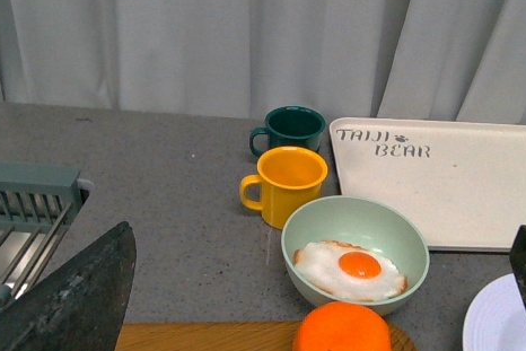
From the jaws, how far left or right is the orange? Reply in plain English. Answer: The horizontal offset in the image from the tool tip to the orange is 35 millimeters to the right.
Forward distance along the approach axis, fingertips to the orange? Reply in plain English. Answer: Ignoring sideways offset, the orange is ahead of the fingertips along the approach axis by 127 millimeters.
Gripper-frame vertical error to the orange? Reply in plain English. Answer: The gripper's vertical error to the orange, expressed in its own frame, is 200 millimeters down.
